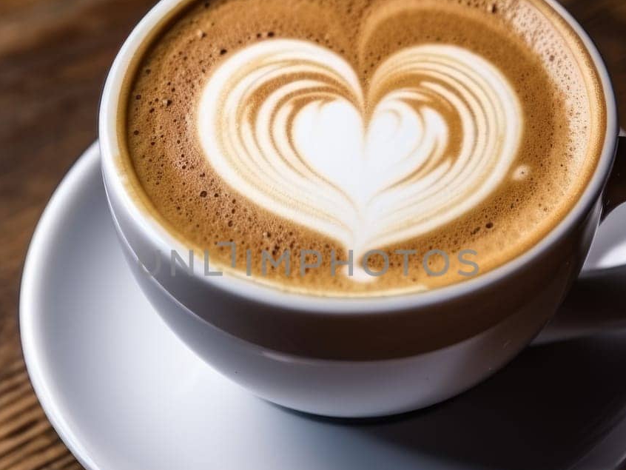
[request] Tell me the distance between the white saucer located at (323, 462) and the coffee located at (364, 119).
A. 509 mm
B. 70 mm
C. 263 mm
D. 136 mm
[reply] B
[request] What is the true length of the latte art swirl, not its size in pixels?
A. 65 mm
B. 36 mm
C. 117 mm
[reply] A
